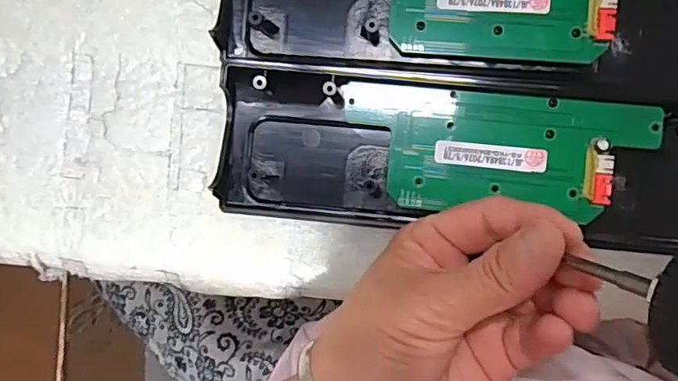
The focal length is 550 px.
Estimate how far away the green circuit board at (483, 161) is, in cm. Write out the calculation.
Endpoints: (344, 116), (662, 143)
Physical span ~ 14.2 cm
Span in pixels = sqrt((662 - 344)**2 + (143 - 116)**2) = 319 px
Distance = focal length * physical span / span in pixels = 550 * 14.2 / 319 = 24.5 cm
